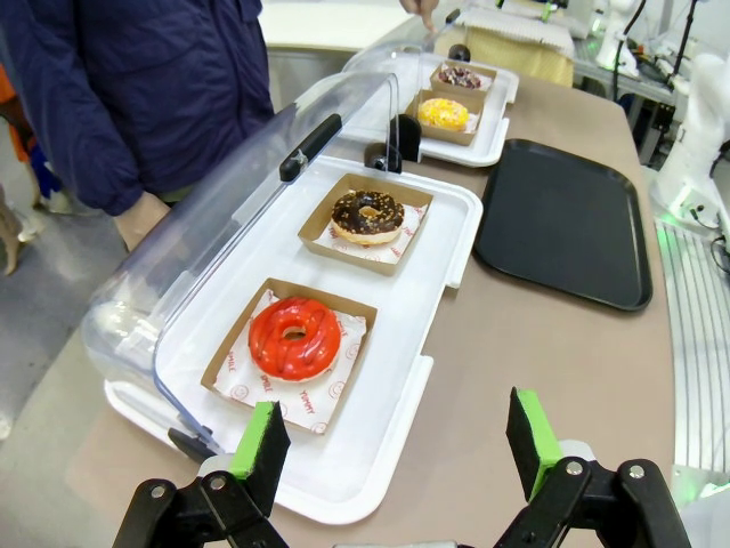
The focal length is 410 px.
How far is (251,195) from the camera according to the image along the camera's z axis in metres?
0.286

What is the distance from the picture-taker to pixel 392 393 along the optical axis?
0.393 m

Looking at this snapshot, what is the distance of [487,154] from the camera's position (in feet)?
2.088

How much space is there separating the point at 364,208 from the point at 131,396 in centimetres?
35.7

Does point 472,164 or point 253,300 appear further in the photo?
point 472,164

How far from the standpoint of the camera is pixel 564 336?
0.436 metres

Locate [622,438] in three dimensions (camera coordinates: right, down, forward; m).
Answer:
(0.268, 0.165, 0.351)

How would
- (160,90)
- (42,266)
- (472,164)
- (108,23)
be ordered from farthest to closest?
(42,266) → (472,164) → (160,90) → (108,23)

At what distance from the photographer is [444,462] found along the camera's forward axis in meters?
0.349

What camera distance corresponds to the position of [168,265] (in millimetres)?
261

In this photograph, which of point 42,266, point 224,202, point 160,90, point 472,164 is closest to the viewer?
point 224,202

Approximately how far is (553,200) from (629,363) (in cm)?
29.2

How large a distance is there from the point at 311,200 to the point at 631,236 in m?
0.493

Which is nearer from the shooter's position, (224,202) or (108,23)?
(224,202)

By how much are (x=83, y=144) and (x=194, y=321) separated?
0.973 ft

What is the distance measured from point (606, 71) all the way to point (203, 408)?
1993 mm

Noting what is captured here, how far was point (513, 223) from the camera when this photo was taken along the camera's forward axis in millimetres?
560

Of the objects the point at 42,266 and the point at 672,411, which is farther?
the point at 42,266

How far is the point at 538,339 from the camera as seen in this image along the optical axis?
43.3 centimetres

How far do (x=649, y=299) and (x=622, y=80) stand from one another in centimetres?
160.0

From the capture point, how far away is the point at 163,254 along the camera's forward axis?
0.892 feet

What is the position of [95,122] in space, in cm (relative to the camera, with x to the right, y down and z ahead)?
(-36.2, -21.1, 44.4)

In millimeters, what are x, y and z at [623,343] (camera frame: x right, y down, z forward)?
(311, 76, 427)
